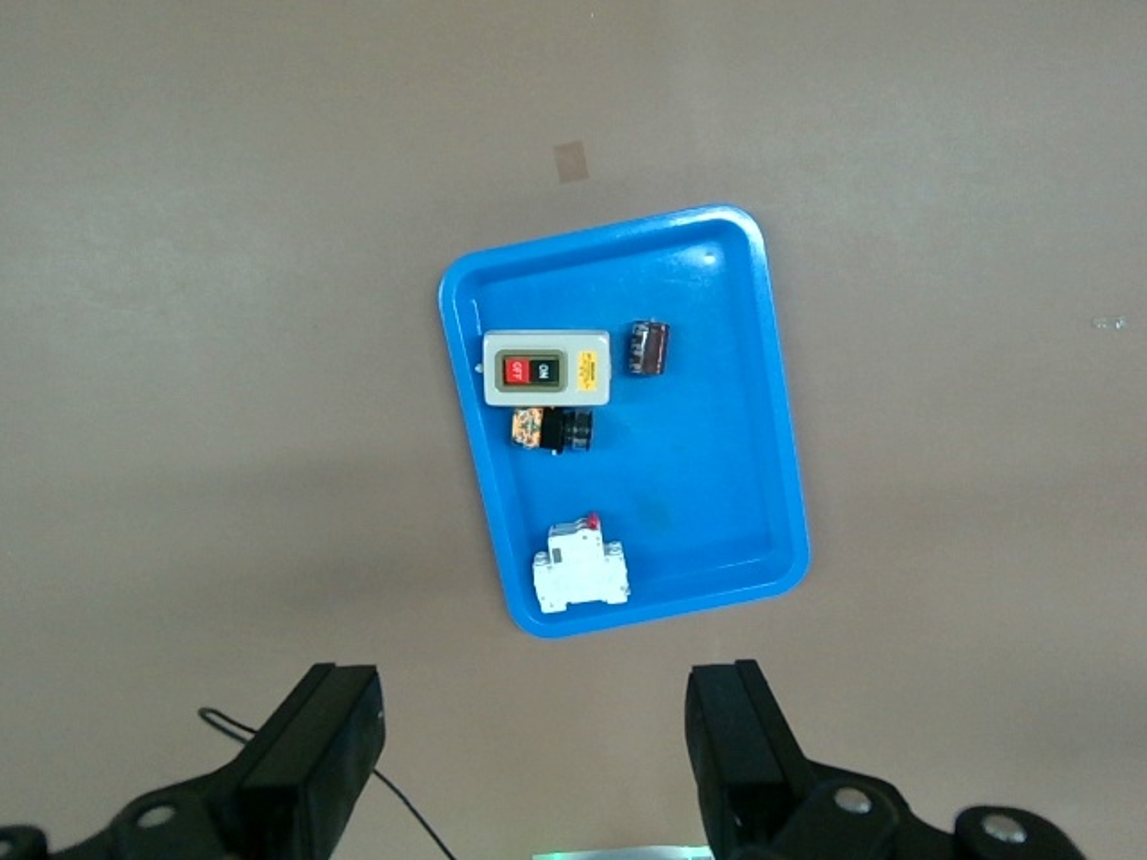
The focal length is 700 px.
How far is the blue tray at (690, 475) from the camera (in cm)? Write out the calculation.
Actual size ~ 32.9 cm
Edge pixels: (592, 230), (669, 615)
Apparent size = sqrt((669 - 592)**2 + (615 - 230)**2) = 393 px
Depth = focal length * actual size / apparent size = 700 * 32.9 / 393 = 58.6 cm
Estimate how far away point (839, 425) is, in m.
0.606
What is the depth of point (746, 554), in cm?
62.4
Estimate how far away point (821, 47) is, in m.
0.551
